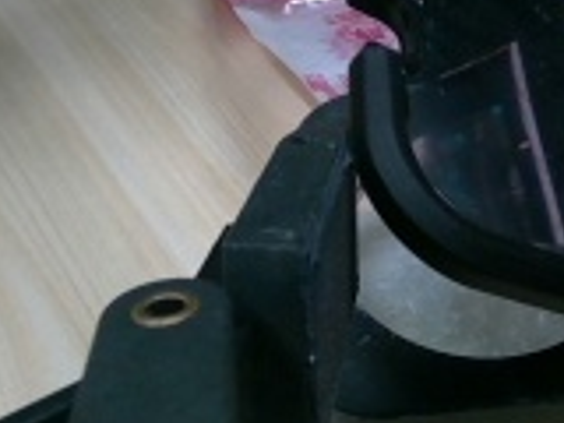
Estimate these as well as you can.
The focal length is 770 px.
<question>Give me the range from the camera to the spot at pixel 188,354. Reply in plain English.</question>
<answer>Somewhere near 6.5 cm.</answer>
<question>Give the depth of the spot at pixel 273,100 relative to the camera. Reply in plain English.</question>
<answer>Close to 28.1 cm.</answer>
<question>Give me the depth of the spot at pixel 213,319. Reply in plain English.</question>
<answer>The camera is 6.9 cm from the spot at pixel 213,319.</answer>
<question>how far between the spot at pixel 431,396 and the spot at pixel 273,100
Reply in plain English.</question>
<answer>Around 17.0 cm, point to point.</answer>
